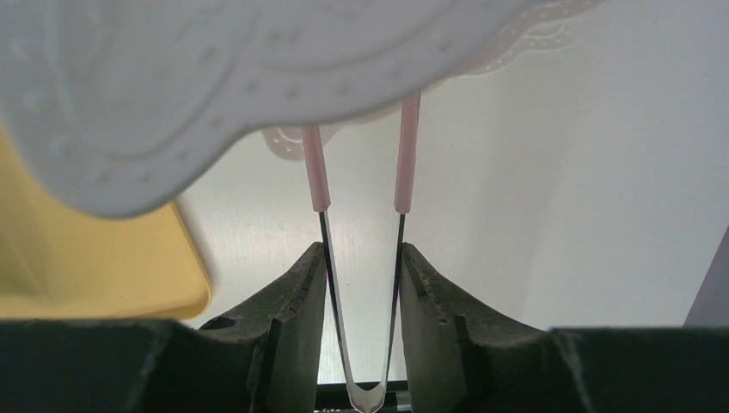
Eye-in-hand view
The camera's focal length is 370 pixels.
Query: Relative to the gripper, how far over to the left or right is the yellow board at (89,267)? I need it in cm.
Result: Around 25.9 cm left.
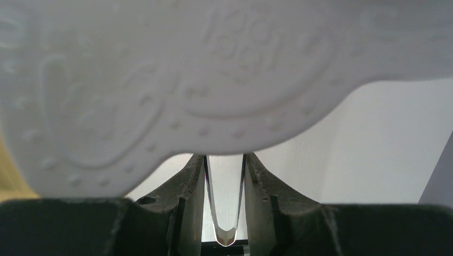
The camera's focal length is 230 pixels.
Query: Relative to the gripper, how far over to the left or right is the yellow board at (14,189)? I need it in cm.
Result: Around 31.8 cm left.
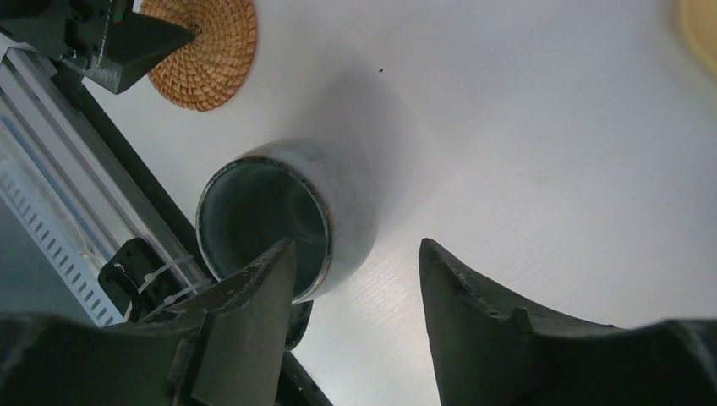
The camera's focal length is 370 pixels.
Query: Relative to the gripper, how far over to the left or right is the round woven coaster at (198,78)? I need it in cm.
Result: Around 12.2 cm left.
